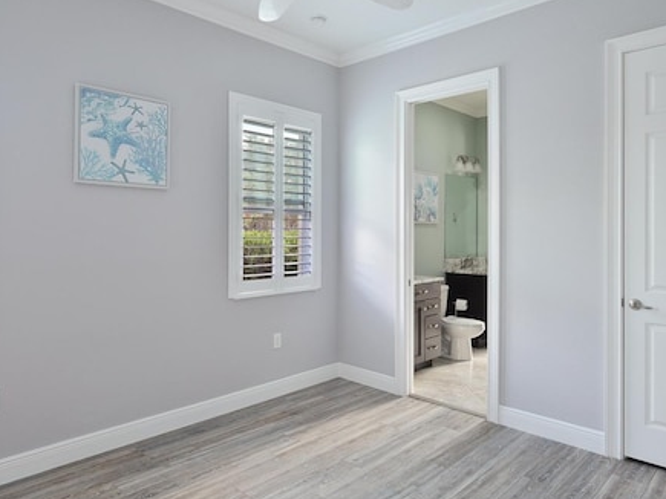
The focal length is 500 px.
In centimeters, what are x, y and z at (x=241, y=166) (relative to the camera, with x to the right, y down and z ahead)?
(-67, -62, 367)

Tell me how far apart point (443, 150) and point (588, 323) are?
10.6 feet

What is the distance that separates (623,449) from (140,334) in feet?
9.83

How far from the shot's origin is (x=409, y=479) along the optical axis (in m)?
2.76

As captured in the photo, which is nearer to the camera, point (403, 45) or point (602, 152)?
point (602, 152)

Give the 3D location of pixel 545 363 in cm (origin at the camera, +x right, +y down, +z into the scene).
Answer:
(138, 74, 327)

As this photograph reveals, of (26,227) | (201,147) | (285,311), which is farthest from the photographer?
(285,311)

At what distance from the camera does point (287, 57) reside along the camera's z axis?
4.00 metres

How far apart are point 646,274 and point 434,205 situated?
301cm

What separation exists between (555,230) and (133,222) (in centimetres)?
266

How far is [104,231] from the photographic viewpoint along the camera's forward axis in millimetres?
3011

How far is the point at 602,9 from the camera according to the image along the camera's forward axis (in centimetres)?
293

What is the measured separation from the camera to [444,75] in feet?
12.2

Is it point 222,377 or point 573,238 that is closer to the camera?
point 573,238

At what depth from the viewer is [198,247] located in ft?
11.4

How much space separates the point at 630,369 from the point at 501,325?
804 mm

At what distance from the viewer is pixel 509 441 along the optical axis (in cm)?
322

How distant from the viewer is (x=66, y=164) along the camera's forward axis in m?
2.84

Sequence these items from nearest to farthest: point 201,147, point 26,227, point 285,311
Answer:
1. point 26,227
2. point 201,147
3. point 285,311

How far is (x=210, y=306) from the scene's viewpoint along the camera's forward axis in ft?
11.7

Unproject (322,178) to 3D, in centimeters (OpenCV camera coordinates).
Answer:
(-9, -62, 431)

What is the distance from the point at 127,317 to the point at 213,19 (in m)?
2.11

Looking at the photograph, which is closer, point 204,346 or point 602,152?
point 602,152
